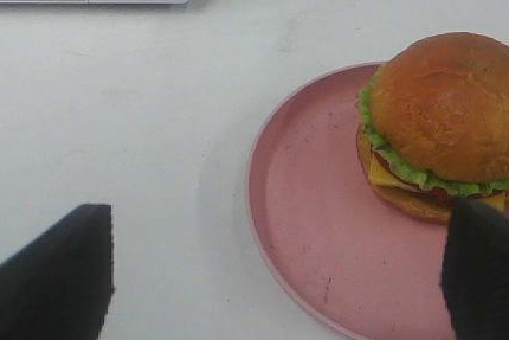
**Question:** Vertically, in the gripper's view, how far is the pink plate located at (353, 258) from the jaws' center line, in inches?
**Answer:** down: 6.3

